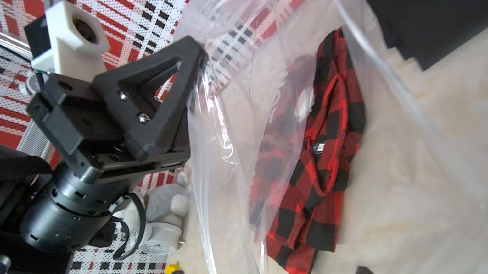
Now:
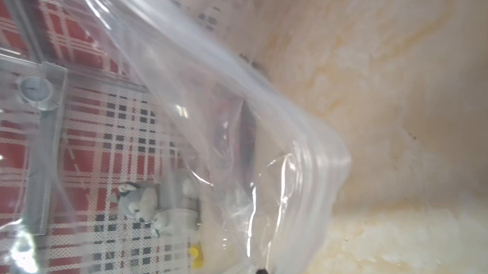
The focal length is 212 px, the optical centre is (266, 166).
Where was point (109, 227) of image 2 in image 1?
hidden
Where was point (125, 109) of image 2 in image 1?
hidden
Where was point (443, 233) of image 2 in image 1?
[423, 252]
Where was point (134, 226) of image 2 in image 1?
hidden
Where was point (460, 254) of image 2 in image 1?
[436, 268]
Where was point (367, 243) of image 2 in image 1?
[360, 261]
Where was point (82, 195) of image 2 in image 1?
hidden
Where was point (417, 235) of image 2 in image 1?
[403, 254]
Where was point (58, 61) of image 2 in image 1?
hidden
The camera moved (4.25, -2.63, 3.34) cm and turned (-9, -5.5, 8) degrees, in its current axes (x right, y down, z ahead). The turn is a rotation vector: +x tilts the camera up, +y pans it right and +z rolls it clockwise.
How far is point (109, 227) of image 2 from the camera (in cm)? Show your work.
In image 1: hidden, so can't triangulate
Estimated depth ~ 68.3 cm
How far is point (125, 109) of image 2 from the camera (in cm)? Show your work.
In image 1: hidden, so can't triangulate
Estimated depth ~ 78.6 cm
